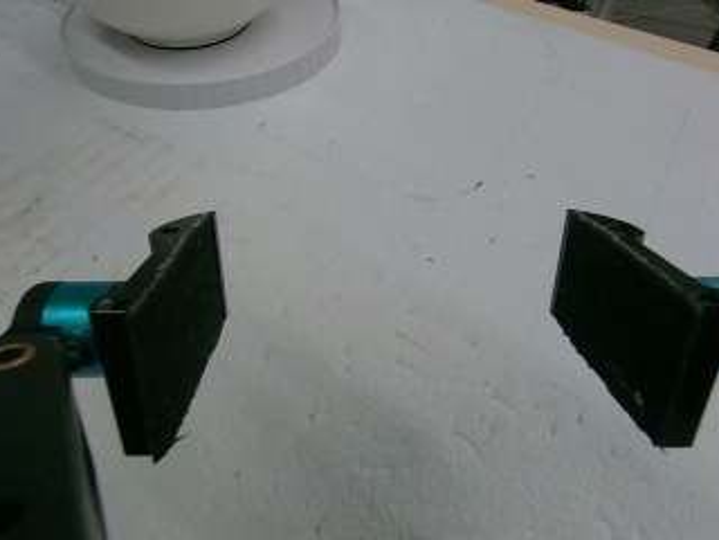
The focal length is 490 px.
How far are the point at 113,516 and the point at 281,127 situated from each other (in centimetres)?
18.6

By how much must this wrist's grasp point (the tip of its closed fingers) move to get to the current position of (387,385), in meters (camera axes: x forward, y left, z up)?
(0.053, -0.003, -0.033)

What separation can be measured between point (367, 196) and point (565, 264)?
12.3cm

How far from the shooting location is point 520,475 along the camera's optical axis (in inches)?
5.87

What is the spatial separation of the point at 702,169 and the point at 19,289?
0.308 metres

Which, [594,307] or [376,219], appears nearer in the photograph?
[594,307]

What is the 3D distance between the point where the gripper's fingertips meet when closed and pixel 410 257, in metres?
0.089

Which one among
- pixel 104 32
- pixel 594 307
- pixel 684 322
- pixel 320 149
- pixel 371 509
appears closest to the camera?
pixel 684 322

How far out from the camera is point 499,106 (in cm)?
26.7

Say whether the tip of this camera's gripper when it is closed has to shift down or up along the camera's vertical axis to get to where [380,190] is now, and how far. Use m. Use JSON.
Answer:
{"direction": "up", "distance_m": 0.043}

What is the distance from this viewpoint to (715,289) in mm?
77

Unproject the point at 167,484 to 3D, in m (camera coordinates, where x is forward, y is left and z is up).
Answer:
(0.144, 0.057, -0.064)

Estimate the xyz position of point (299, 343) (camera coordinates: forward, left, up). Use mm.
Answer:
(174, 21, -26)

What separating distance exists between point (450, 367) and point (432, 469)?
3.5cm

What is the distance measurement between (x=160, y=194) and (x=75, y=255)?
4.4 cm

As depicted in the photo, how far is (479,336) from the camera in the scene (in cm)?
17.8

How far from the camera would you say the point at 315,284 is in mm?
191

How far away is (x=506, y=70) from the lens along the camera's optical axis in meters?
0.290

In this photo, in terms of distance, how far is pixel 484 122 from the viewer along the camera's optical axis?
257 millimetres

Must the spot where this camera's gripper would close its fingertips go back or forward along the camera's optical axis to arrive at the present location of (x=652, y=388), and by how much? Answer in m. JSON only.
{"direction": "back", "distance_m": 0.030}

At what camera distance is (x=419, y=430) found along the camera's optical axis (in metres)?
0.157

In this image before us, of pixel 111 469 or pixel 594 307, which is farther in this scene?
pixel 111 469

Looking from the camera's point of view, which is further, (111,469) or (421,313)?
(421,313)

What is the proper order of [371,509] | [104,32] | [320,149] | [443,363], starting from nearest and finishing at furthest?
[371,509] → [443,363] → [320,149] → [104,32]

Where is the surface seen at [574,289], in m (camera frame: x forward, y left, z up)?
(0.105, -0.046, -0.004)

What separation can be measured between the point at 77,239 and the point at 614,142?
258 mm

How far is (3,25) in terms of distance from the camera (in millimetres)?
308
